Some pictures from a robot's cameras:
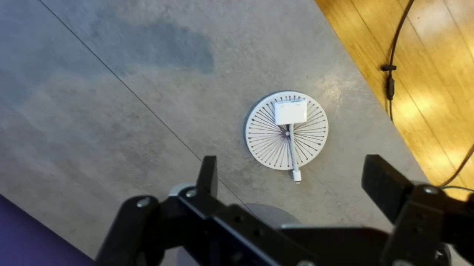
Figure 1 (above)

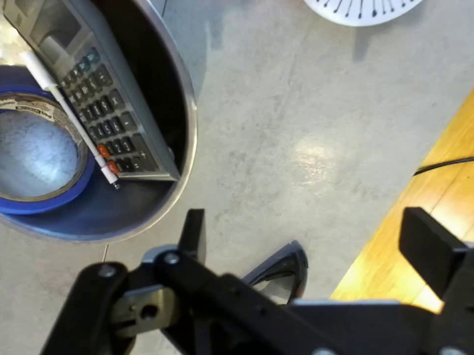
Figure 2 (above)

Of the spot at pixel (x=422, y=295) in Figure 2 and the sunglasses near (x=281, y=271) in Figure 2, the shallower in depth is the sunglasses near (x=281, y=271) in Figure 2.
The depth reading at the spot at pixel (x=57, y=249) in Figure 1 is 38.1 cm.
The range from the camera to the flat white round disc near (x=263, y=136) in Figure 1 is 33.6 cm.
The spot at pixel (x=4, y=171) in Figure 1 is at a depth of 34.1 cm.
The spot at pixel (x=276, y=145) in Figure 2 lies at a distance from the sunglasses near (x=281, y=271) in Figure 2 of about 12.3 cm.
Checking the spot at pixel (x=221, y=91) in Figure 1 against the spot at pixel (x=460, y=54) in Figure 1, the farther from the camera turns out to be the spot at pixel (x=460, y=54) in Figure 1.
